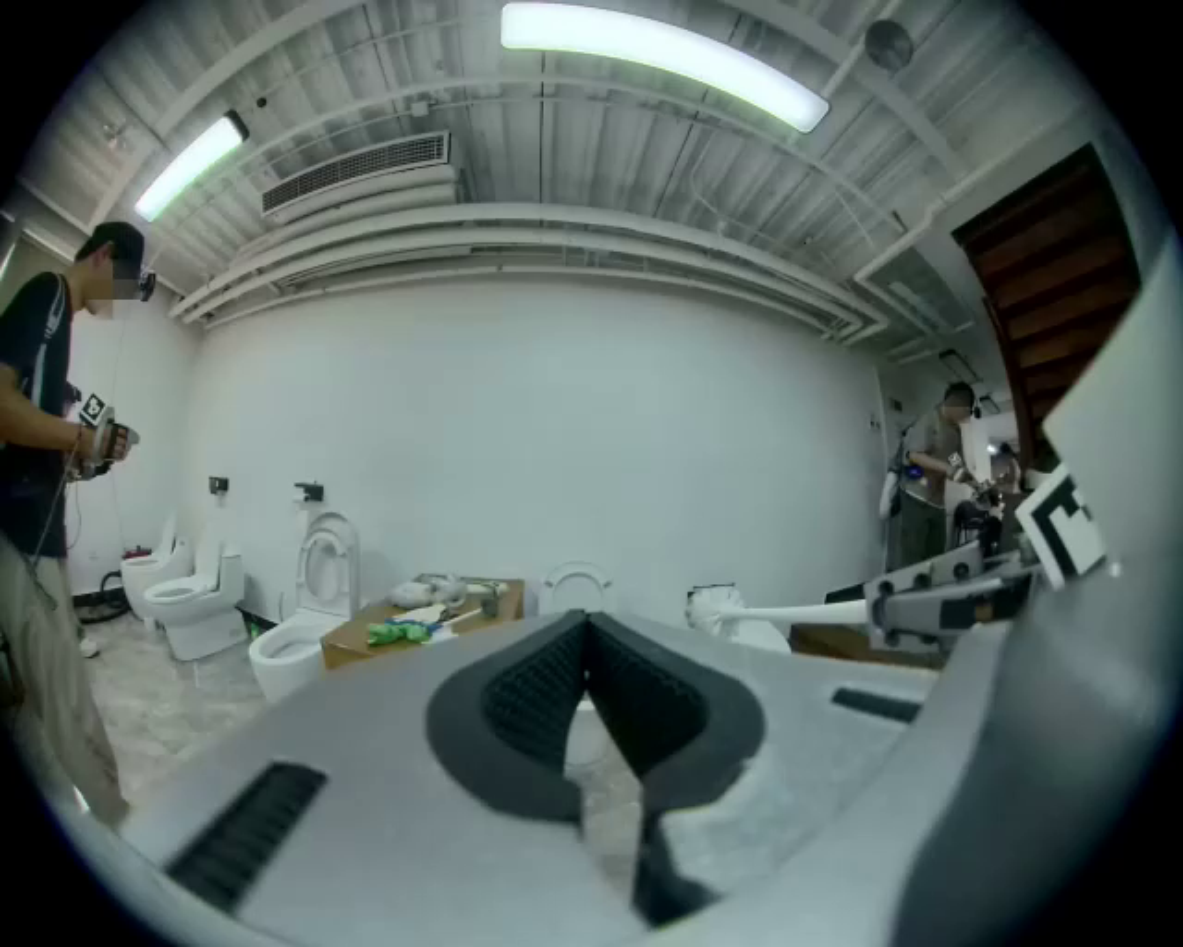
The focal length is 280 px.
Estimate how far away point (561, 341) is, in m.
1.578
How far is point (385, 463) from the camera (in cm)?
139.7
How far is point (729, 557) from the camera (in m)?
1.606
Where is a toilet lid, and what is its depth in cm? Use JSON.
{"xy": [577, 583], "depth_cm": 126.1}
